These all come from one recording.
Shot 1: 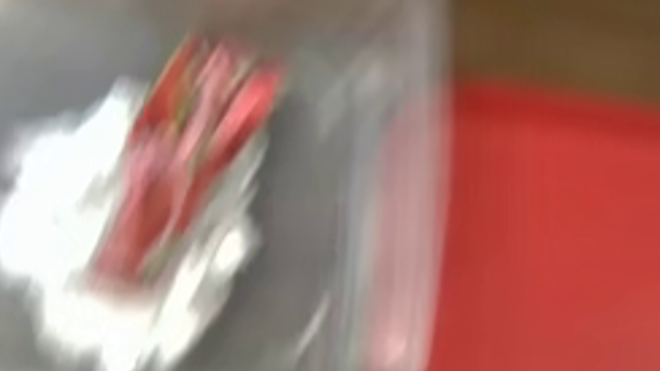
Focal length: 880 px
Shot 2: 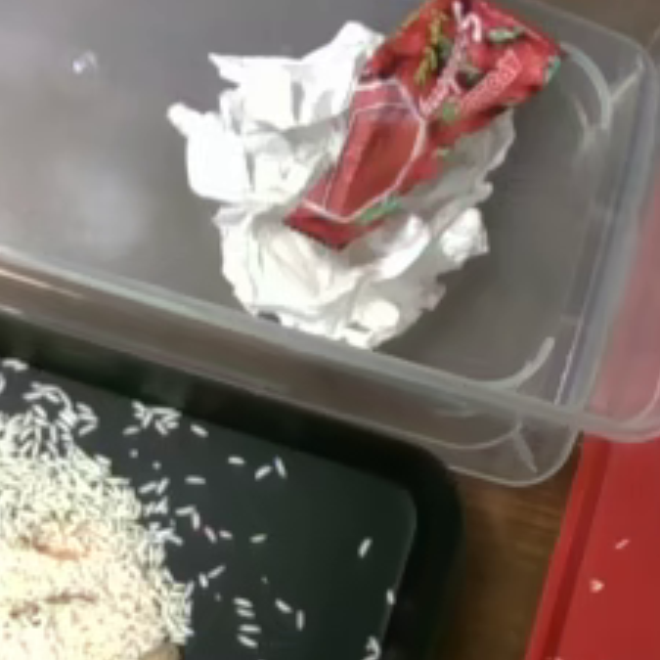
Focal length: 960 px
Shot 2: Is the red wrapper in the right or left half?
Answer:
right
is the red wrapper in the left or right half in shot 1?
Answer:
left
